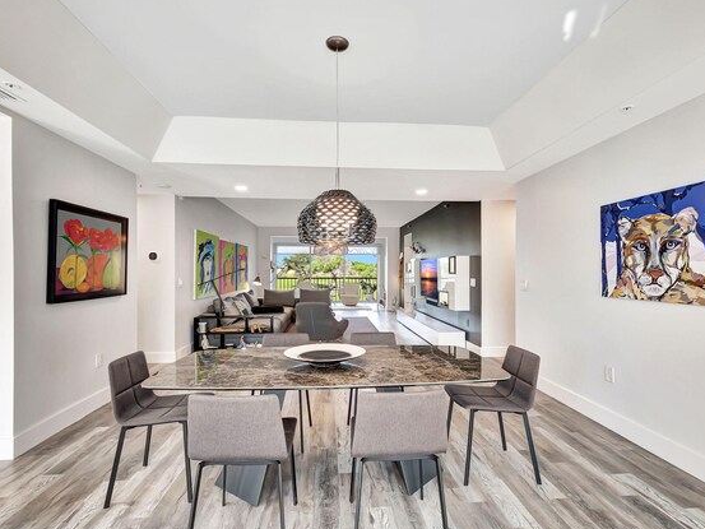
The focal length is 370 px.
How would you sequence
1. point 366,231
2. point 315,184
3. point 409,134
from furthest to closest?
1. point 315,184
2. point 409,134
3. point 366,231

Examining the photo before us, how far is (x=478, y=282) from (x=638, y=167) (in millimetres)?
3062

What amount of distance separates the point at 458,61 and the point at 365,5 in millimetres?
852

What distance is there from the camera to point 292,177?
4103mm

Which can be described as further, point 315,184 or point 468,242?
point 468,242

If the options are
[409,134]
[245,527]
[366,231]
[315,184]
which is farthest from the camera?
[315,184]

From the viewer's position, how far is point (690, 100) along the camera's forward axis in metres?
2.43

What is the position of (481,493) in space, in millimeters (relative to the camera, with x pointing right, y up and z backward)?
(764, -1360, -2207)

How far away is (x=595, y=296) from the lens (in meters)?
3.26

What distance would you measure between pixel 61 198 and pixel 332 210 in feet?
7.88

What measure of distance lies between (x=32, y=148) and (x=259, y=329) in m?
3.54

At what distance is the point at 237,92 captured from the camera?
3.04m

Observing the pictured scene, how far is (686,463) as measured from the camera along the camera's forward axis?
2.43 meters

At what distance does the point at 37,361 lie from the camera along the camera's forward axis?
286 cm

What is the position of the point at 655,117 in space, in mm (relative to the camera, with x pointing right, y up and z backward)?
(2193, 1060, -2688)

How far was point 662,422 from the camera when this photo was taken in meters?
2.63

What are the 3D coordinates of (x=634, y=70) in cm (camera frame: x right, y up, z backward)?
(167, 115, -221)

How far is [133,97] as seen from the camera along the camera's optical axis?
2933 millimetres

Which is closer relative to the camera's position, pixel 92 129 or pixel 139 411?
pixel 139 411

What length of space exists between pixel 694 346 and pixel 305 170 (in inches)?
134

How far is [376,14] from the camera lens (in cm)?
212

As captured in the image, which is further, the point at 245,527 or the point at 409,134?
the point at 409,134

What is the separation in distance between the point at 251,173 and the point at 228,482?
9.41ft
